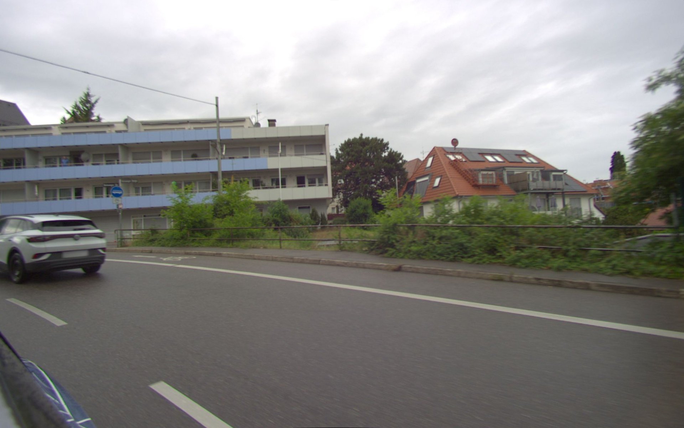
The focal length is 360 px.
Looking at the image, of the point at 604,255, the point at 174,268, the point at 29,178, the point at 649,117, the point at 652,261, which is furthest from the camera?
the point at 29,178

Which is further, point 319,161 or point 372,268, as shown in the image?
point 319,161

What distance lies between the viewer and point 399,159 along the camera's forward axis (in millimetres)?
46752

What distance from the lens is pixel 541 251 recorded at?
7.67m

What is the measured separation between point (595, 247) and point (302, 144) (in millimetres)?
27908

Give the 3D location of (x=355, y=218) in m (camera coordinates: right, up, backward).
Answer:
(1.79, -0.52, -34.98)

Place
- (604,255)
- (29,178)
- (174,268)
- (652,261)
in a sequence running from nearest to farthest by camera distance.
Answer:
(652,261) → (604,255) → (174,268) → (29,178)

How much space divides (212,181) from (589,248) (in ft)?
94.9

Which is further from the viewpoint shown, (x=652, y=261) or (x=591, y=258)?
(x=591, y=258)

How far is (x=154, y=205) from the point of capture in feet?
101

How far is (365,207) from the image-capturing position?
114 feet

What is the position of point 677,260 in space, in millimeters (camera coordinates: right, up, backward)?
(6113, -839, -6380)

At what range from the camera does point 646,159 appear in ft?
25.1

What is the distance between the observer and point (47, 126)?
113ft

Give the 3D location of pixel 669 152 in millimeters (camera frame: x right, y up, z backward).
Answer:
(6134, 1082, -6558)

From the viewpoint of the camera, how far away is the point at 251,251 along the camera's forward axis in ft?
42.1

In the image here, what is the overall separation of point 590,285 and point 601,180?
287 ft

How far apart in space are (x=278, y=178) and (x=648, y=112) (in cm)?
2818

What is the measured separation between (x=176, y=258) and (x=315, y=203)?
20.8 meters

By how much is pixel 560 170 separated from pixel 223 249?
1561 inches

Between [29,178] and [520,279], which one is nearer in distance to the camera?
[520,279]

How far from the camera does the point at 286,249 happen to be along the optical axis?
44.6 feet

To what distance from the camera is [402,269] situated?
27.8ft
